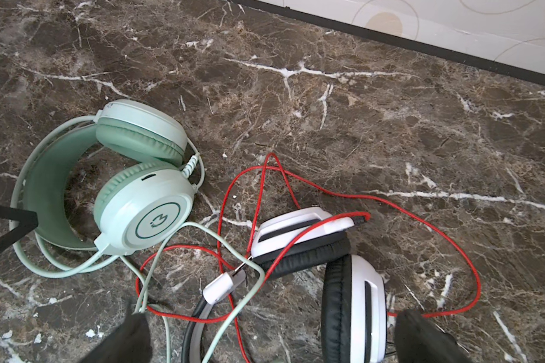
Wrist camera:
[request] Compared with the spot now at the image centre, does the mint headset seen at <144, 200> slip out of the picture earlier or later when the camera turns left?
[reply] later
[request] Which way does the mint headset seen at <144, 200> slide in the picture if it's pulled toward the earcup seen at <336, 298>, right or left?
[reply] right
